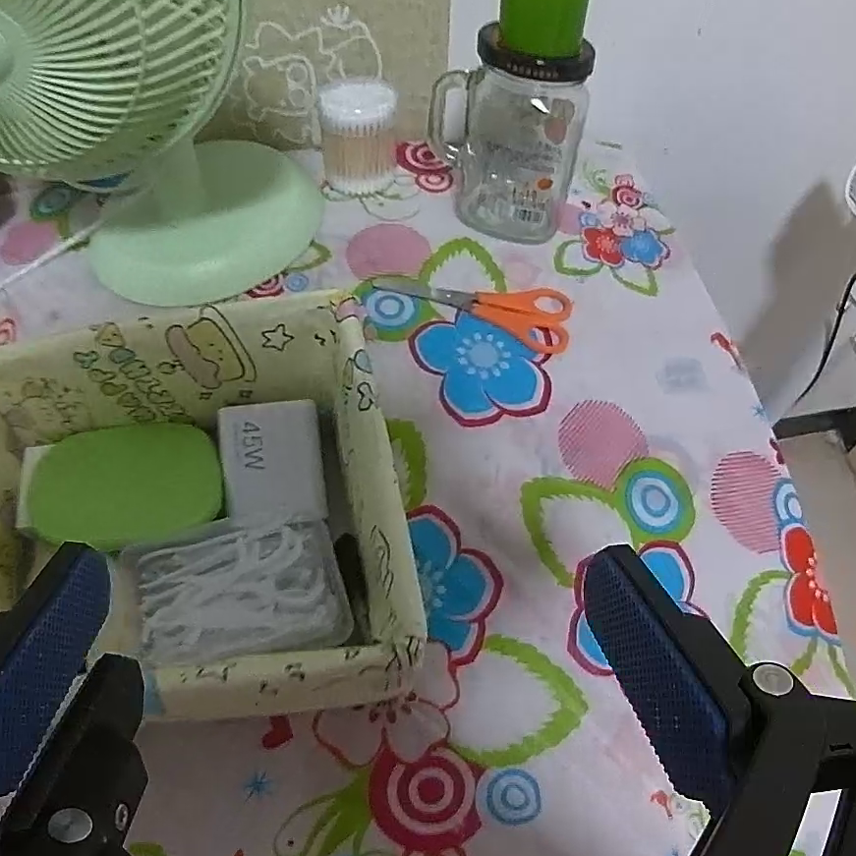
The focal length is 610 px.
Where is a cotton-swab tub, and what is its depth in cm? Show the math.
Pixel: (358, 135)
Opposite edges: (320, 135), (394, 135)
Size in pixels = 394 − 320 = 74 px
Real size ≈ 5.2 cm
Distance = focal length × real size ÷ size in pixels = 610 × 5.2 ÷ 74 = 42.9 cm
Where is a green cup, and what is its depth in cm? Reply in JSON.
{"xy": [545, 12], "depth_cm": 27.2}
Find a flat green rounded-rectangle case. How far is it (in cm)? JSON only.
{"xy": [123, 484], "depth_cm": 25.8}
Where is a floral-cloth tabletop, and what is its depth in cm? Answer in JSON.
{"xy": [645, 396], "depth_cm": 32.6}
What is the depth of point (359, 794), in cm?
21.7
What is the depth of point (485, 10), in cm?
39.7
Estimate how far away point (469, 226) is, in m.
0.412
